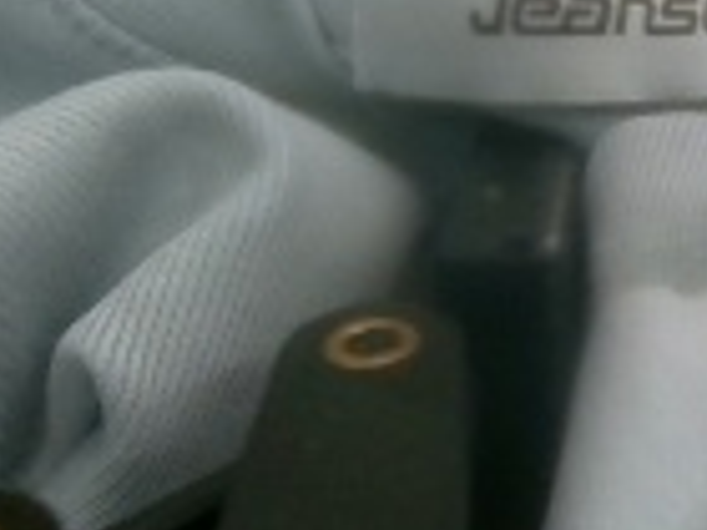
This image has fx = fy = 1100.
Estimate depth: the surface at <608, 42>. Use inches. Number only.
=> 3.7
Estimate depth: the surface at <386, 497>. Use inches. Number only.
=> 2.4
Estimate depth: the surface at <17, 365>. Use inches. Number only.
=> 3.7
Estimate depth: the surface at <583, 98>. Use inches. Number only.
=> 3.9
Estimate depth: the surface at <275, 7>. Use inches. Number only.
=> 4.0
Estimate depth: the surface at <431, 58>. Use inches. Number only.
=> 3.7
